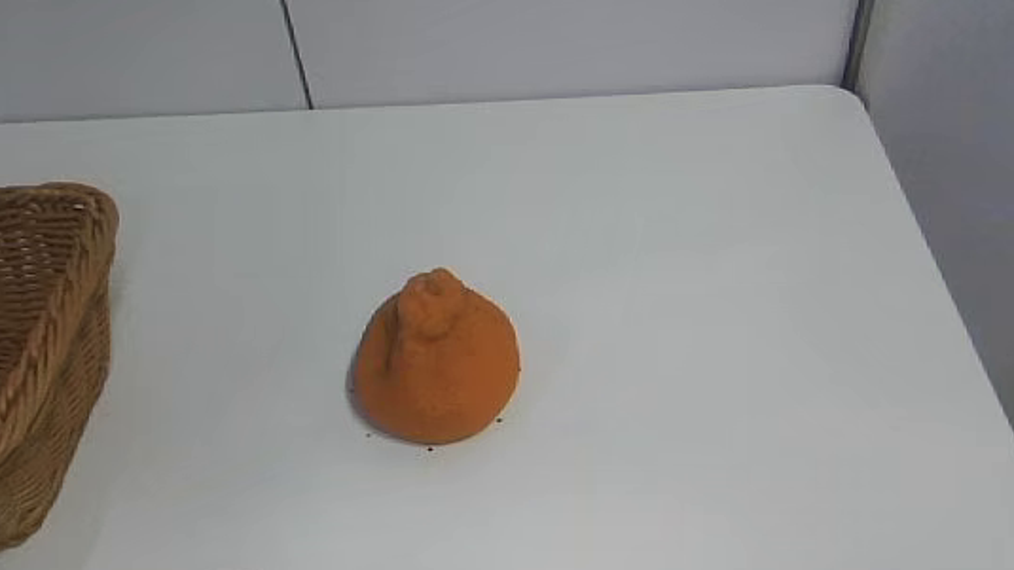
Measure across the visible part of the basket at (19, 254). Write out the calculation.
Real size ≈ 17.4 cm
Edges: (23, 188), (23, 540)
Size in the image = 540 - 188 = 352 px
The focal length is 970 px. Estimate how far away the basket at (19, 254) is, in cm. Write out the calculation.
Distance = focal length · real size / size in the image = 970 · 17.4 / 352 = 47.9 cm
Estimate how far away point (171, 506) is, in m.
0.454
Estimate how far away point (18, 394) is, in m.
0.386
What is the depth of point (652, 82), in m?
0.698
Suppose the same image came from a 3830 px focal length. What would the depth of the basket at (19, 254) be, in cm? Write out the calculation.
Distance = focal length · real size / size in the image = 3830 · 17.4 / 352 = 189.3 cm
